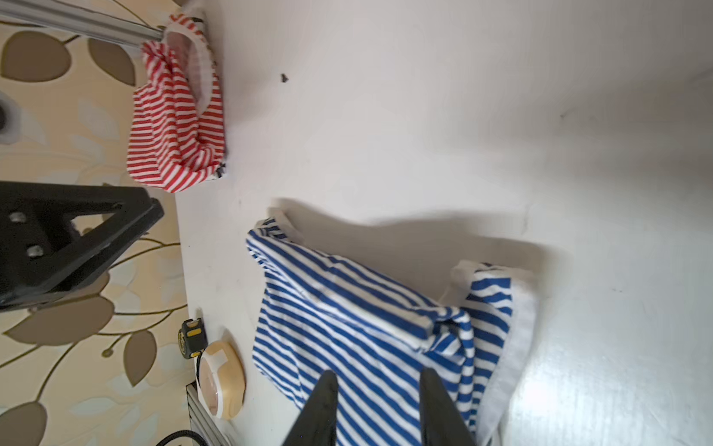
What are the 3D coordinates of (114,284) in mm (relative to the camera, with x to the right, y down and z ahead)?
(-496, 119, 633)

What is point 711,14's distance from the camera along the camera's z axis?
0.092 meters

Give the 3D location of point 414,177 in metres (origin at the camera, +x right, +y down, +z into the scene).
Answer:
(0.039, -0.028, 0.189)

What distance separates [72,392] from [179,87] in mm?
617

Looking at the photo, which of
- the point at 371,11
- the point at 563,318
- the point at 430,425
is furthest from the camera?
the point at 371,11

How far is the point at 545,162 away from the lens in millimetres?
133

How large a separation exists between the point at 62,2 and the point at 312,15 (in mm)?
566

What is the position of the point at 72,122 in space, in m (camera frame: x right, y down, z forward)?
(-0.527, -0.176, 0.577)

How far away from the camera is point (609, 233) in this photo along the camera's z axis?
11.9 cm

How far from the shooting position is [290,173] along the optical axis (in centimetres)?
29.7

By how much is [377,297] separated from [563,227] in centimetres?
10.2

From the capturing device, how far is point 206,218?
499 mm

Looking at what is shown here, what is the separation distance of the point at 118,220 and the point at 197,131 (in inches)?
7.57

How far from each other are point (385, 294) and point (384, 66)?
143 mm

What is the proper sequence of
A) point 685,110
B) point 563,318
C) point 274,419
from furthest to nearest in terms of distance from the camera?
1. point 274,419
2. point 563,318
3. point 685,110

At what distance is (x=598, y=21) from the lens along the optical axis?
0.114 metres

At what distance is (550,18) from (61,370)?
2.846 feet

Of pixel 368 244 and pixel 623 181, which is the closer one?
pixel 623 181

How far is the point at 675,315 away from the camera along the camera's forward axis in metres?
0.106

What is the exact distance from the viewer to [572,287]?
13.1cm

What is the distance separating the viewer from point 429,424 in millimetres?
70

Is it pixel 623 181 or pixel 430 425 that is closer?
pixel 430 425

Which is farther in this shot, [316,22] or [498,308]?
[316,22]
